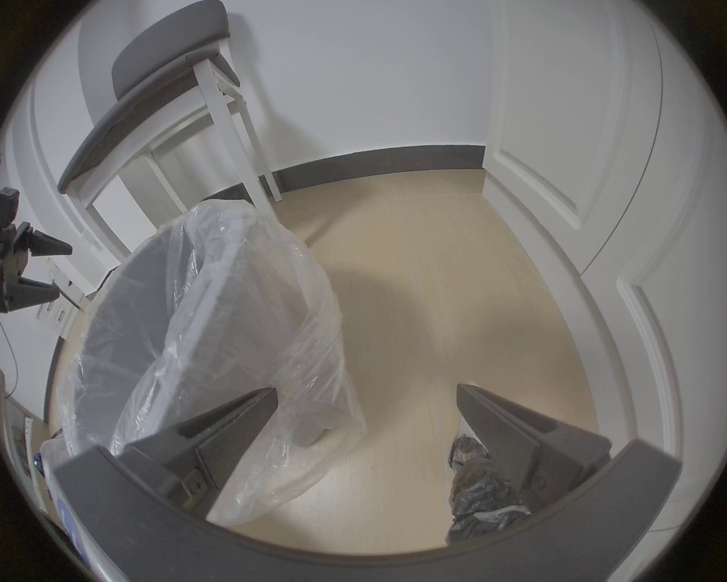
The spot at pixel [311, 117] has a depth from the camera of forty-nine centimetres.
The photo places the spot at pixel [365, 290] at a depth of thirty-six centimetres.
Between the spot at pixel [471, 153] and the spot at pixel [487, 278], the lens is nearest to the spot at pixel [487, 278].
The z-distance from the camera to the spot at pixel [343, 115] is fifty centimetres.
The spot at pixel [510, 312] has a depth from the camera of twenty-nine centimetres.
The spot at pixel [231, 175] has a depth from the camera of sixty-two centimetres.
